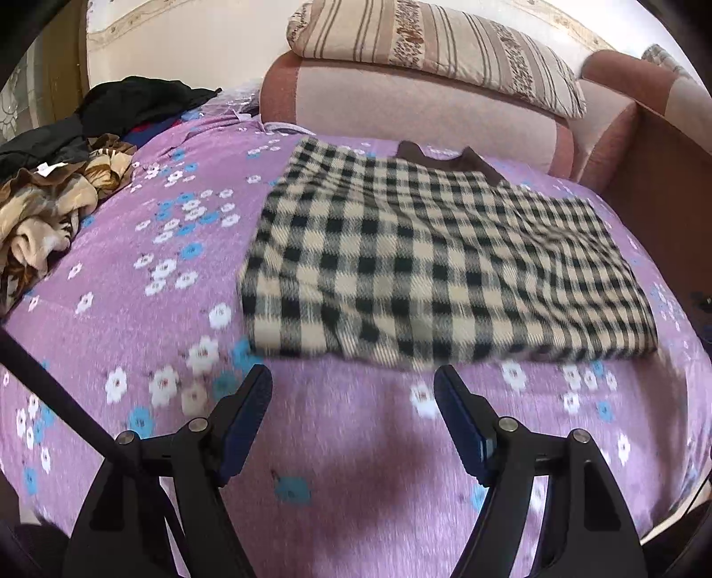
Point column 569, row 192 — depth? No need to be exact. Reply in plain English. Looks like 18 inches.
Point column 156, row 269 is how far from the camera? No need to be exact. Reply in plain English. I'd say 8 inches.
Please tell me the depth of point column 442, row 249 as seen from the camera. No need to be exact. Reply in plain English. Maybe 8 inches.
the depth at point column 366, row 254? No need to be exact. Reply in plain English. Maybe 8 inches.
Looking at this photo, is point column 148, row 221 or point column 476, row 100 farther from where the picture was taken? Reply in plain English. Point column 476, row 100 is more distant.
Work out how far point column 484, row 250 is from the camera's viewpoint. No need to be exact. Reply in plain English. Point column 484, row 250 sits about 8 inches away.
